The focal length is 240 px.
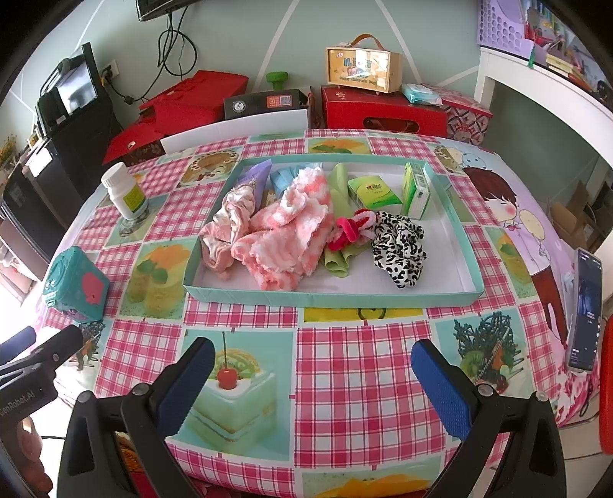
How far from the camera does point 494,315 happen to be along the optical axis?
0.187 metres

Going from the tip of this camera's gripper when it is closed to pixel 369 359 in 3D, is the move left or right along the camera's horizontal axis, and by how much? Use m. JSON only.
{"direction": "right", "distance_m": 0.048}

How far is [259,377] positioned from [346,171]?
0.280 metres

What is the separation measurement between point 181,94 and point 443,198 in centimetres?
67.1

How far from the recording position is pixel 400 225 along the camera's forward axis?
8.38 inches

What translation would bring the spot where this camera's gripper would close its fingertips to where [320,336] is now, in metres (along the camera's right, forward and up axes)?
(0.007, 0.069, -0.022)

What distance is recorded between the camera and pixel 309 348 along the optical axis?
19.3cm

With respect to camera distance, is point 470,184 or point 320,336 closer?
point 320,336

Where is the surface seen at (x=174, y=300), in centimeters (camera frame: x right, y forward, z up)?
(-15.3, 23.2, -3.4)

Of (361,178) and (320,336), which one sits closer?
(320,336)

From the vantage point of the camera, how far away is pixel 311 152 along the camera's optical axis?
37.8 centimetres

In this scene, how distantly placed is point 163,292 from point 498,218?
46.7 centimetres

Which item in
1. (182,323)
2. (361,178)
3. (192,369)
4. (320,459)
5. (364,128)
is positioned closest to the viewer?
(192,369)

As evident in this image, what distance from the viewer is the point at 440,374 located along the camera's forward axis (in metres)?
0.073

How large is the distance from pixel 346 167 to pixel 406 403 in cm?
30.1

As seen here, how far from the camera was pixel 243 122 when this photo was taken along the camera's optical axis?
0.460m

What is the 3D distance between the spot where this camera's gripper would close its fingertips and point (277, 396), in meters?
0.083

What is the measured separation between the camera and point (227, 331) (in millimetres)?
208

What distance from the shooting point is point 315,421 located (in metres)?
0.156

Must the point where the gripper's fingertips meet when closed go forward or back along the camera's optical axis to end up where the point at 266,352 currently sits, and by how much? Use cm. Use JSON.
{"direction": "forward", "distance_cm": 6.4}

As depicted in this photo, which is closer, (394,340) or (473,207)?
(394,340)

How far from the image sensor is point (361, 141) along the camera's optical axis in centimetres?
39.3

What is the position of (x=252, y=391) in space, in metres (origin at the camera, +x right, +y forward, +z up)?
(-0.048, 0.173, -0.101)

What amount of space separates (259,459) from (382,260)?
20.5 cm

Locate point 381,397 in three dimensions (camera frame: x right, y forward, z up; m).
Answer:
(0.057, 0.163, -0.102)

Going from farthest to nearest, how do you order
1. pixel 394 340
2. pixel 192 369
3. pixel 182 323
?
pixel 182 323 > pixel 394 340 > pixel 192 369

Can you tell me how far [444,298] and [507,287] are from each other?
0.109 metres
